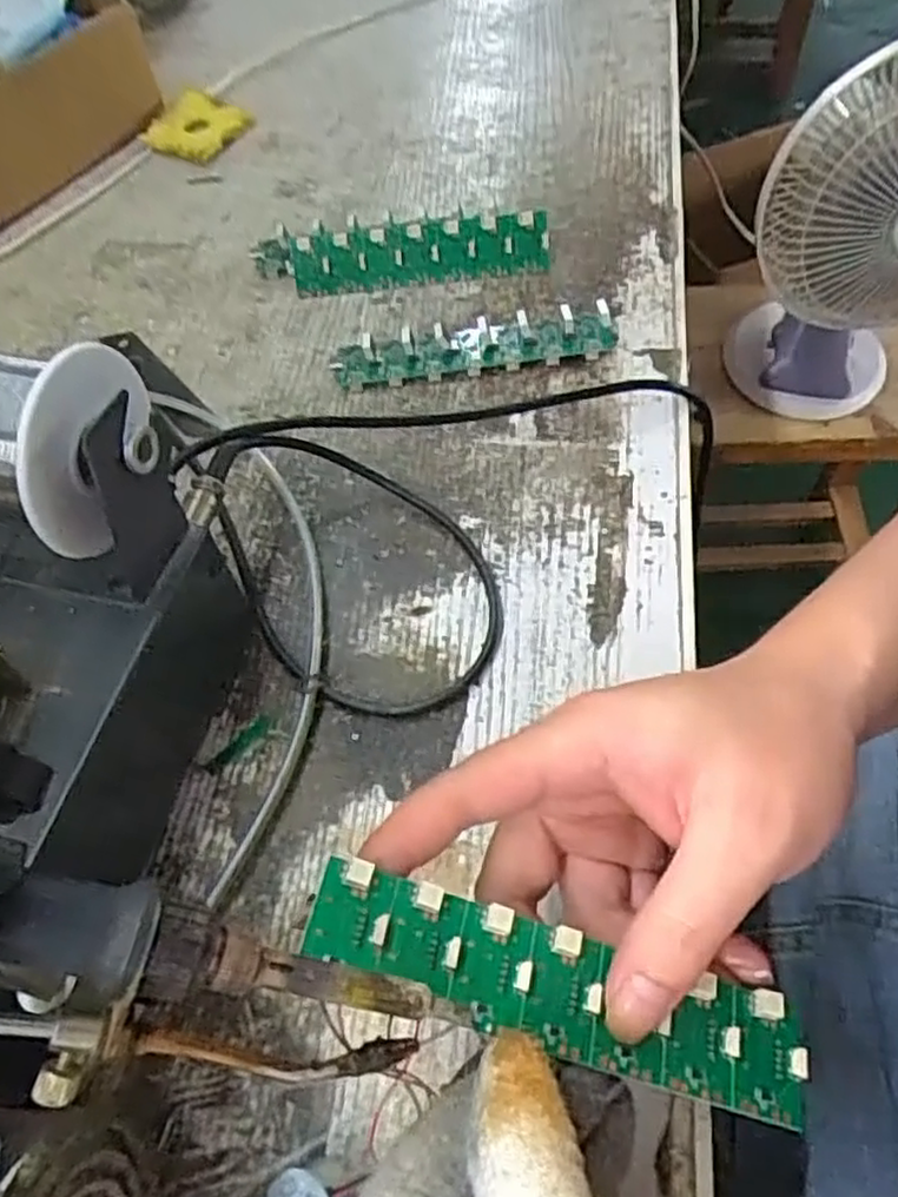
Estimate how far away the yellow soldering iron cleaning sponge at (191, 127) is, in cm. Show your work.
Edge pixels: (141, 139), (253, 119)
Actual size ~ 7.5 cm
Size in pixels = sqrt((253 - 141)**2 + (139 - 119)**2) = 114 px
Focal length ~ 840 px
Depth = focal length * actual size / size in pixels = 840 * 7.5 / 114 = 55.3 cm
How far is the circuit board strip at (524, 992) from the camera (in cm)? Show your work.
Edge pixels: (308, 916), (810, 1074)
Actual size ~ 13.9 cm
Size in pixels = sqrt((810 - 308)**2 + (1074 - 916)**2) = 526 px
Depth = focal length * actual size / size in pixels = 840 * 13.9 / 526 = 22.2 cm
